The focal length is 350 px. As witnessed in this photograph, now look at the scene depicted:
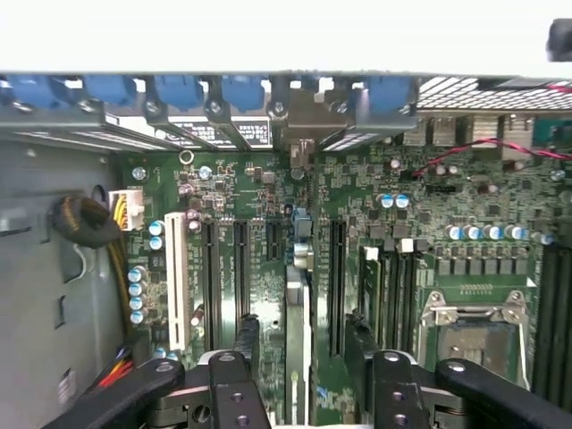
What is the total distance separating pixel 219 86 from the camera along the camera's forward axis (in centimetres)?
10.9

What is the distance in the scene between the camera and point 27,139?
13.8 cm

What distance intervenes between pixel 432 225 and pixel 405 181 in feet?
0.112

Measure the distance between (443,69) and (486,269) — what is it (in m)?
0.194

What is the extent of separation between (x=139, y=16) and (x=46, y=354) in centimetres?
15.9

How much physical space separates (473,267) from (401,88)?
169 millimetres

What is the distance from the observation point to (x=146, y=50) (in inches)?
2.82

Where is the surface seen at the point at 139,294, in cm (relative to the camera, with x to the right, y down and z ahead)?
(-9.2, 4.8, 22.2)

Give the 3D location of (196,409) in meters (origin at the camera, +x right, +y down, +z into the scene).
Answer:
(-0.023, 0.049, 0.090)

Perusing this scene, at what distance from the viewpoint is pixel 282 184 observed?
22.5 centimetres

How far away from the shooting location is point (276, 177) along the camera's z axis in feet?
0.735

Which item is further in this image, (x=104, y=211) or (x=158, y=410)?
(x=104, y=211)

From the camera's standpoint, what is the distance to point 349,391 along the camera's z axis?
0.241 m

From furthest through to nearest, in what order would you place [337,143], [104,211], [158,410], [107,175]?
[107,175]
[104,211]
[337,143]
[158,410]

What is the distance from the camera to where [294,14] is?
71 mm

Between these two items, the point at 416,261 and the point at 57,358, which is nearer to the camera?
the point at 57,358

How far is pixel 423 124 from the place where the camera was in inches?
8.12

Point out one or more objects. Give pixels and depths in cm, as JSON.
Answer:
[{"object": "motherboard", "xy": [429, 197], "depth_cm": 22.7}, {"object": "gpu", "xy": [297, 296], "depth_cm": 16.2}]
